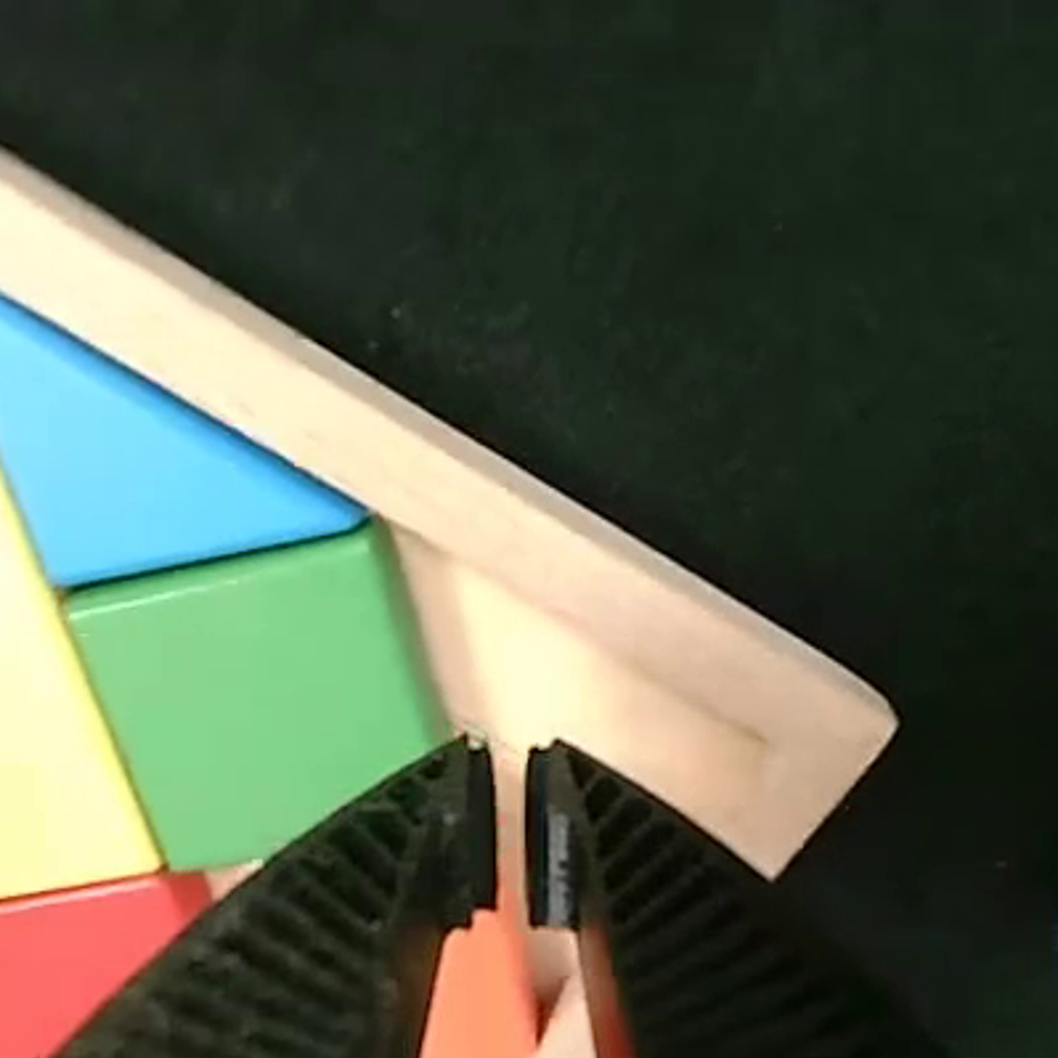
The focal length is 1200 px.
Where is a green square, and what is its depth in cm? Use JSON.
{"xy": [258, 682], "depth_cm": 14.0}
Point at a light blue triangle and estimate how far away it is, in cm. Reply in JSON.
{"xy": [128, 483], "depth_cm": 13.1}
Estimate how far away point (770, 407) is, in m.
0.130
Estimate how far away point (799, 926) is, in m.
0.101
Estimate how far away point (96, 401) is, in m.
0.127
